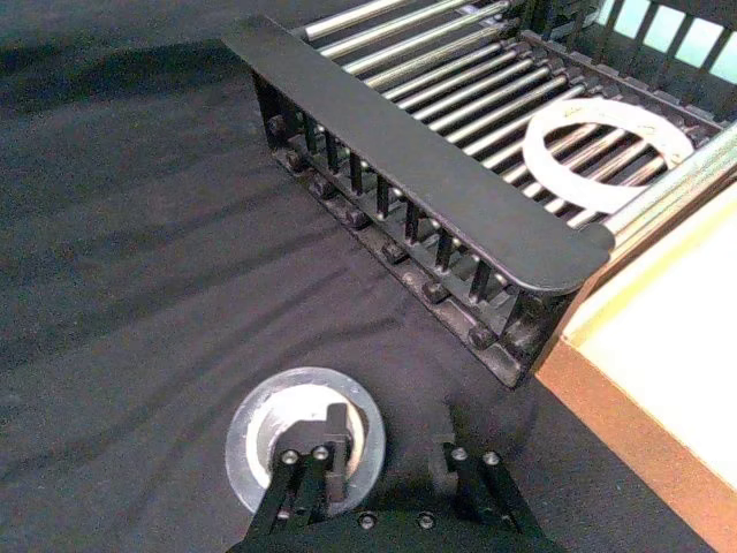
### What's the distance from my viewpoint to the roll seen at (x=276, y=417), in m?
Close to 0.191 m.

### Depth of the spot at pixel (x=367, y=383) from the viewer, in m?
The spot at pixel (x=367, y=383) sits about 0.207 m away.

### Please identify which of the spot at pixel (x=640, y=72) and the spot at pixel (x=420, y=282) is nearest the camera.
the spot at pixel (x=420, y=282)

